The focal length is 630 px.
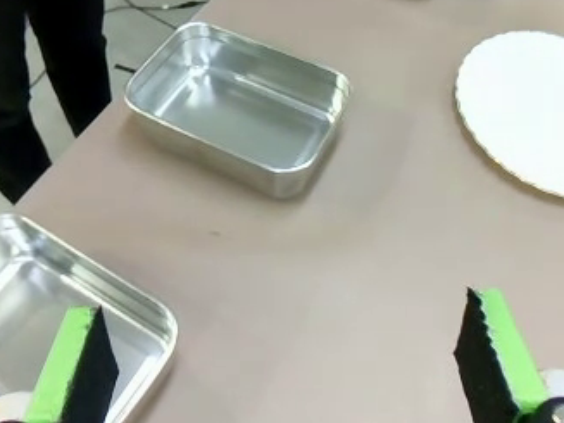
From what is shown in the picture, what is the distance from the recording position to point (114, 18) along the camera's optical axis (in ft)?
6.425

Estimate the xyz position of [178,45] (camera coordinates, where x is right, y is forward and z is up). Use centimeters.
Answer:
(-9.8, 57.5, 15.7)

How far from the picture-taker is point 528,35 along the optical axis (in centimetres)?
64.8

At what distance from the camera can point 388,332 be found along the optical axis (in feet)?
1.575

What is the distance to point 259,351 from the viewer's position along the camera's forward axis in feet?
1.540

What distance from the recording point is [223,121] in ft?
1.921

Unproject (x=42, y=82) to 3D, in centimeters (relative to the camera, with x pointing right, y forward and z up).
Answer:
(-74.3, 181.1, 39.4)

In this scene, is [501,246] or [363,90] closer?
[501,246]

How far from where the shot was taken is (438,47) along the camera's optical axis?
0.652m

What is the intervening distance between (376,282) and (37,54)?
5.642ft

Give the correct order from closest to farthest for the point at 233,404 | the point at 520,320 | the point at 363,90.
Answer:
the point at 233,404
the point at 520,320
the point at 363,90

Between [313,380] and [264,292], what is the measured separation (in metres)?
0.082

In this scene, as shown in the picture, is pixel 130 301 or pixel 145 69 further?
pixel 145 69

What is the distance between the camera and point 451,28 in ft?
2.201

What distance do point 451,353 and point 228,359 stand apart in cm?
17.2

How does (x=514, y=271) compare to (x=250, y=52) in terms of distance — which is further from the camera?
(x=250, y=52)

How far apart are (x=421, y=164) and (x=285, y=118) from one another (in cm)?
13.6

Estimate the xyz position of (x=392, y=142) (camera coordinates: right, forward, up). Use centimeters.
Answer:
(10.4, 58.1, 6.4)

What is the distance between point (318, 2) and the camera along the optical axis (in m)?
0.687

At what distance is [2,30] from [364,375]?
80.9 cm

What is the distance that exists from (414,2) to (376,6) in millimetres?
48

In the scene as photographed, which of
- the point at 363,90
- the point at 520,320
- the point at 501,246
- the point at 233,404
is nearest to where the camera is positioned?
the point at 233,404

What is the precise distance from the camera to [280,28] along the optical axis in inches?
25.96
